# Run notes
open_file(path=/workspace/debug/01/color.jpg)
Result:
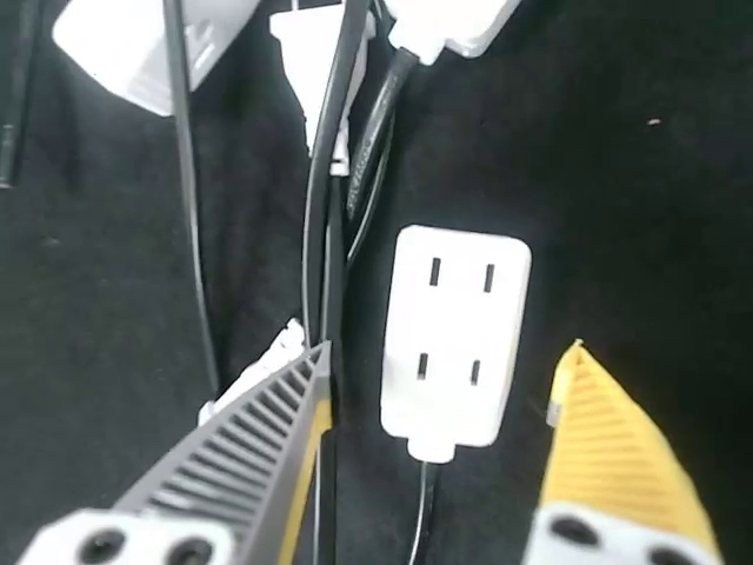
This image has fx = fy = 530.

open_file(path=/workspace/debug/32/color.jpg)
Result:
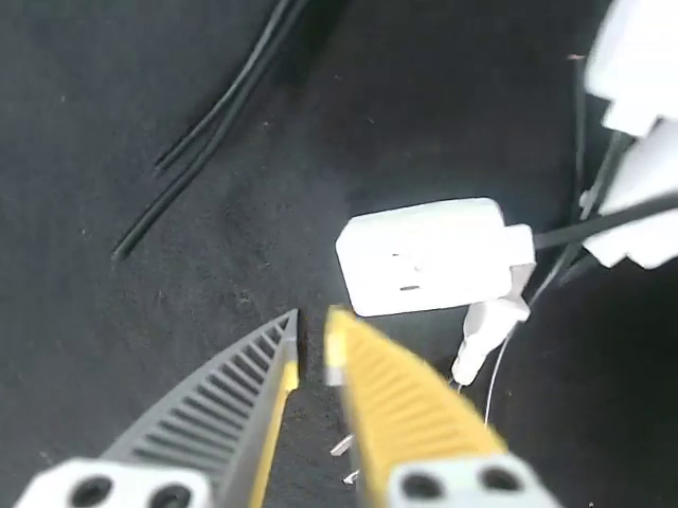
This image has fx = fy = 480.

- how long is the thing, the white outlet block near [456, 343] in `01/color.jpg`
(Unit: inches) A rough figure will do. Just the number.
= 2
